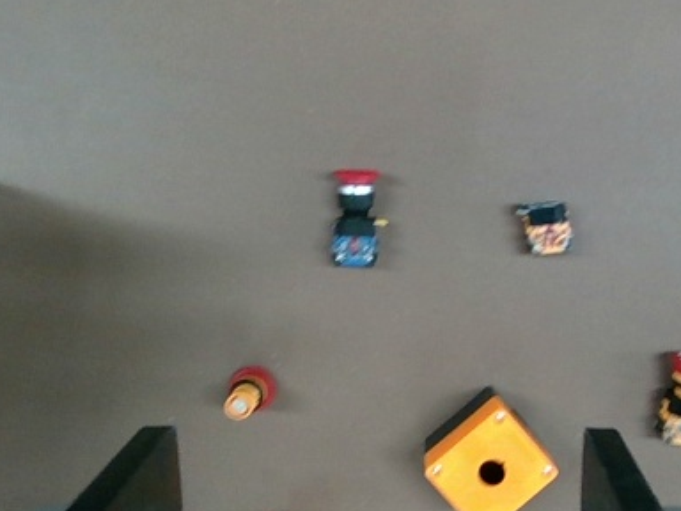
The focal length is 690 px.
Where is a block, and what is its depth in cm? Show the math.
Location: (486, 462)
Edges: (449, 421), (522, 505)
Size in pixels = √((522 − 449)² + (505 − 421)²) = 111 px
Actual size ≈ 8.7 cm
Distance from the camera = focal length × actual size / size in pixels = 690 × 8.7 / 111 = 54.1 cm
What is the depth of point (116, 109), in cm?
56.7
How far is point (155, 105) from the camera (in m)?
0.568
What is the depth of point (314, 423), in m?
0.587
